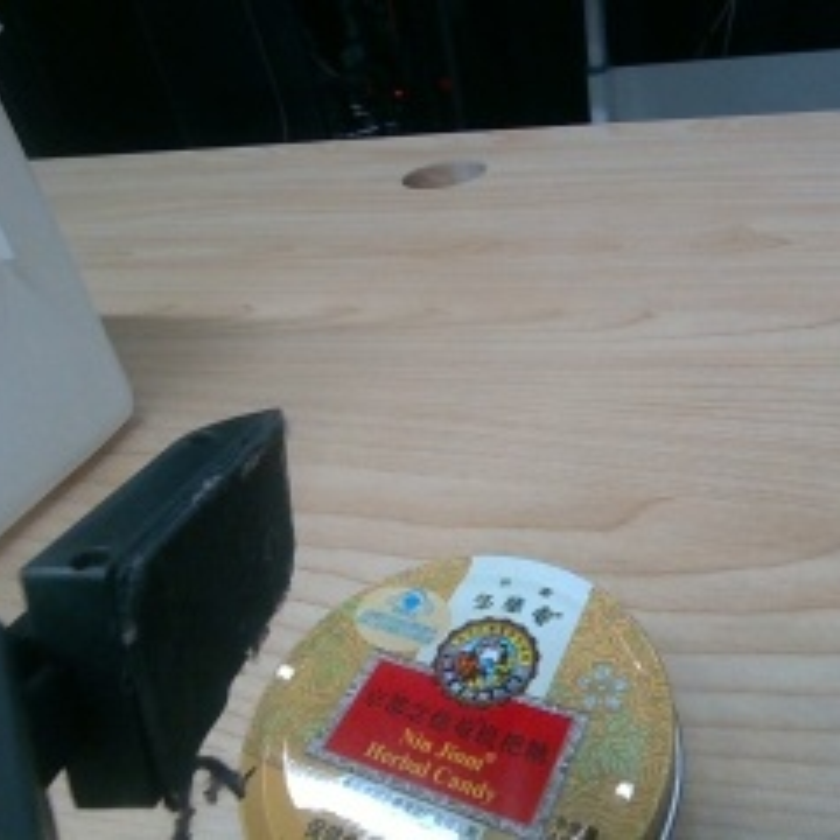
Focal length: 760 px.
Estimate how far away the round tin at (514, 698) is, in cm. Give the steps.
Real size ≈ 6.7 cm
Edge pixels: (264, 698), (670, 698)
Size in the image = 670 − 264 = 406 px
Depth = focal length × real size / size in the image = 760 × 6.7 / 406 = 12.5 cm
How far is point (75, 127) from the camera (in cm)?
183.1
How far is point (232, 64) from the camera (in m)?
1.77
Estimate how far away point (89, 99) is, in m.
1.80
